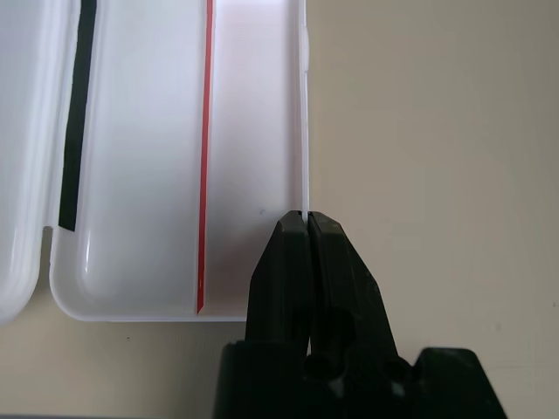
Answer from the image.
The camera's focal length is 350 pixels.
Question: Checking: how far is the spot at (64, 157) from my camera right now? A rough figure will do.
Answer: around 12 cm

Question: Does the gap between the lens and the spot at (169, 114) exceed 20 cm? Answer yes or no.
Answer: no

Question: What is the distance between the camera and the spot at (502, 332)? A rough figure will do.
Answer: around 12 cm

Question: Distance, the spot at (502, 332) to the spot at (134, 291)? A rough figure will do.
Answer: around 13 cm

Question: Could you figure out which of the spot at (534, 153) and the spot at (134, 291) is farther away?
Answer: the spot at (534, 153)

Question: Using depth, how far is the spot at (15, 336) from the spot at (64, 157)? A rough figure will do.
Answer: around 6 cm

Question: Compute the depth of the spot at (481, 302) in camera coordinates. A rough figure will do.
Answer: around 13 cm

